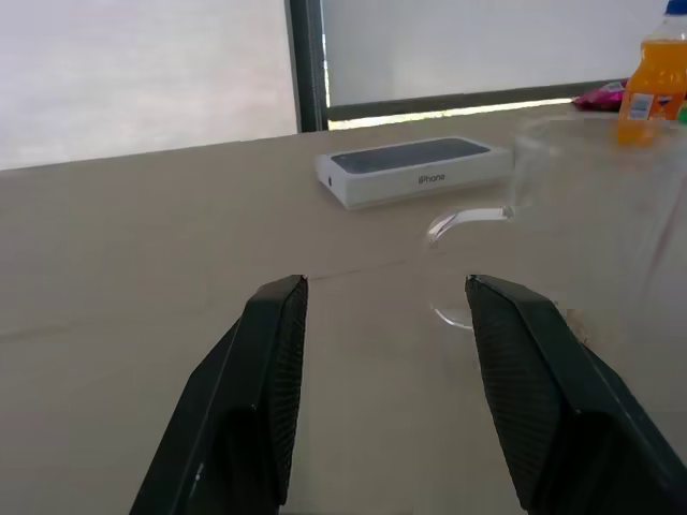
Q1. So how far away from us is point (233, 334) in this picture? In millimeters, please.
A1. About 74 millimeters from the camera.

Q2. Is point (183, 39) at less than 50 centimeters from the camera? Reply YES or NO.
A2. NO.

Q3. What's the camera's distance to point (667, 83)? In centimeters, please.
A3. Estimated at 48.3 centimeters.

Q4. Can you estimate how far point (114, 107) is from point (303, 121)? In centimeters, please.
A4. Around 32.2 centimeters, point to point.

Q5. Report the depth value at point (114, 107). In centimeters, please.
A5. Estimated at 67.6 centimeters.

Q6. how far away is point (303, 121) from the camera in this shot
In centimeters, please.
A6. Depth: 80.8 centimeters.

